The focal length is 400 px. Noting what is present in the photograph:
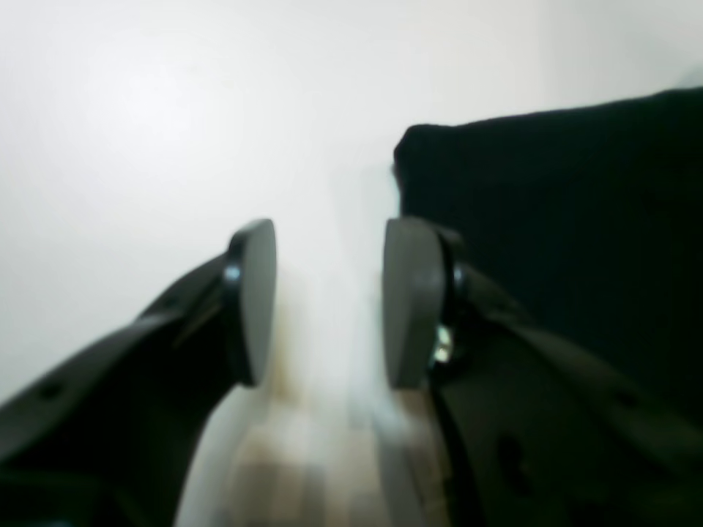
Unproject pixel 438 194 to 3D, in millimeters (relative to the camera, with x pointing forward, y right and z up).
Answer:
(144, 31, 25)

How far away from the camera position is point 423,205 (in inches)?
5.65

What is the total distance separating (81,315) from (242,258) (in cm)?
8.7

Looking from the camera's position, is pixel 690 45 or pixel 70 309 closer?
pixel 70 309

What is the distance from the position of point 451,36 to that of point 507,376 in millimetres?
146

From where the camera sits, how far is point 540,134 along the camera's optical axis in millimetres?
157

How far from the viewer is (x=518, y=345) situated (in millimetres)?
72

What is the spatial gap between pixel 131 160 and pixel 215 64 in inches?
1.87

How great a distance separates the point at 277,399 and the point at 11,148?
12.6 cm

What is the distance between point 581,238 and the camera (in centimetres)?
15.3

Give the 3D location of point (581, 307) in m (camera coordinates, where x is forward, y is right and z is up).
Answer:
(0.149, 0.084, -0.016)

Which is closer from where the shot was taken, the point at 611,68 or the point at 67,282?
the point at 67,282

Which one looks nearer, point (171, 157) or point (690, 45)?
point (171, 157)

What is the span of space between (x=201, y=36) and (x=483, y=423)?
0.517ft

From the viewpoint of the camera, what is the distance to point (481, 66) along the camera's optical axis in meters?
0.17

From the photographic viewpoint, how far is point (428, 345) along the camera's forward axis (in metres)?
0.09

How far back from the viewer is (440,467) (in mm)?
160

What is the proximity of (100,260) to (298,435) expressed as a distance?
0.311ft

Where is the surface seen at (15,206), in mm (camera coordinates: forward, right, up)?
(129, -114, 19)

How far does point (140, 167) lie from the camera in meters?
0.14

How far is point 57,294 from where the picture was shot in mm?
131
